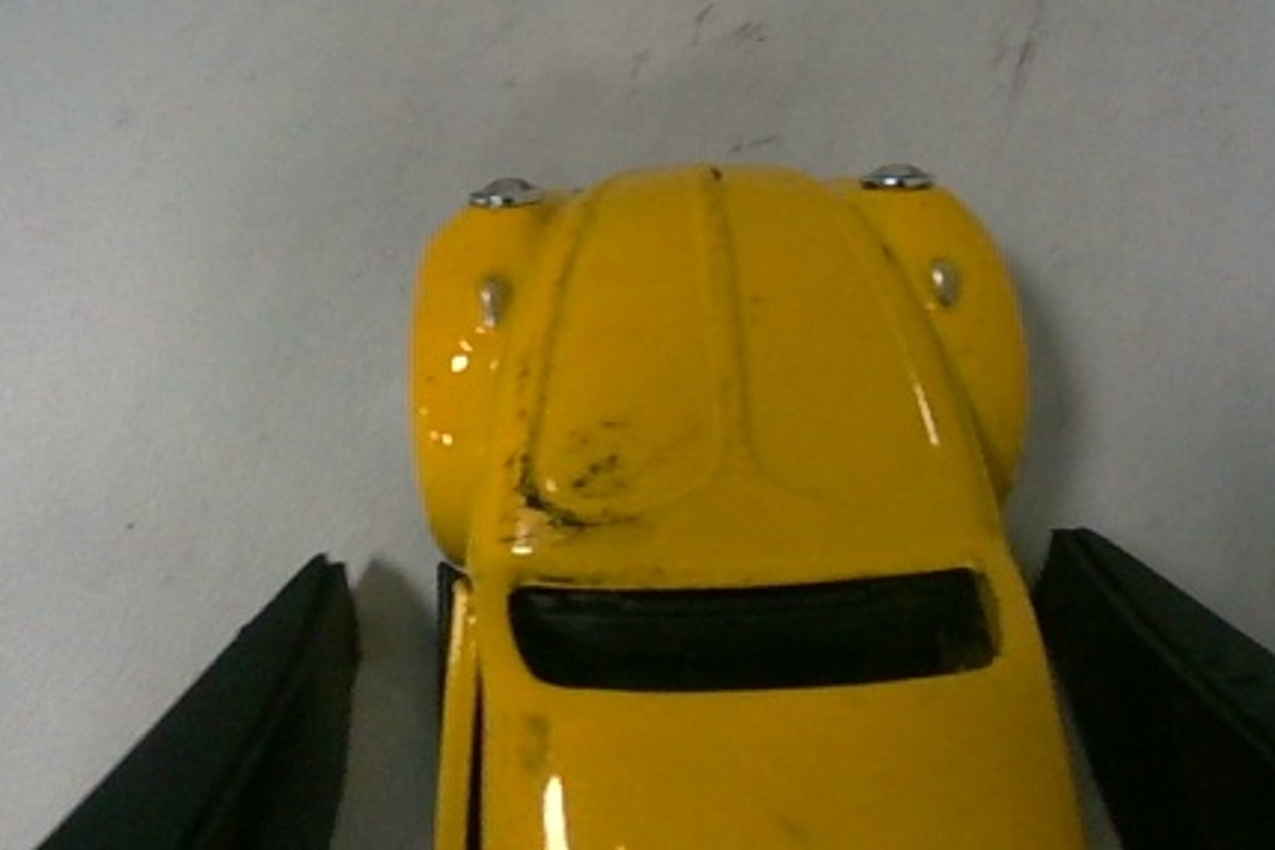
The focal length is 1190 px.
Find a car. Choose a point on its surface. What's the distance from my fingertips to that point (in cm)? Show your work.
Where the fingertips would meet: at (643, 577), depth: about 10.0 cm
Car: at (759, 765), depth: about 7.4 cm
Forward = object depth - fingertip depth = 7.4 - 10.0 = -2.6 cm
Right of the fingertips: about 0.5 cm
Down from the fingertips: about 0.6 cm
Total distance = sqrt(forward^2 + right^2 + down^2) = sqrt((-2.6)^2 + 0.5^2 + 0.6^2) = 2.7 cm
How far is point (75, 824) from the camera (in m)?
0.071
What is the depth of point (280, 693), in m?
0.082
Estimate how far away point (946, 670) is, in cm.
7.9
